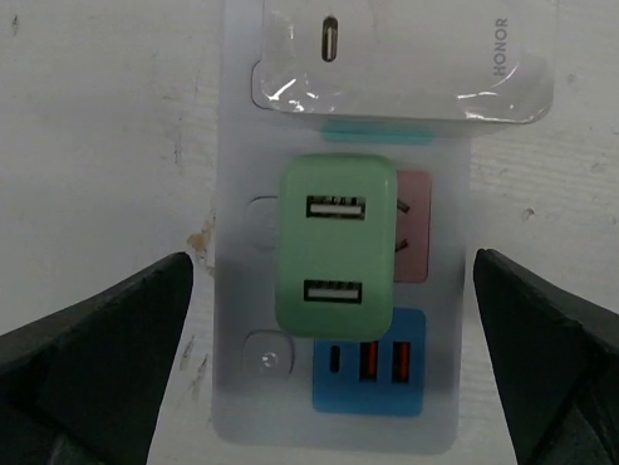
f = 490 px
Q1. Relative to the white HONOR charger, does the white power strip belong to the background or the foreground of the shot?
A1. the background

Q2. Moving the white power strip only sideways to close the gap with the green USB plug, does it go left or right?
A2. right

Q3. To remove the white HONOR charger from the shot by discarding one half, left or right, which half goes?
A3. right

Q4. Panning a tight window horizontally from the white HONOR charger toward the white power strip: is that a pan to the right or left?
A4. left

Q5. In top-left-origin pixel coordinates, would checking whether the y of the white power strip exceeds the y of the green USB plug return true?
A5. no

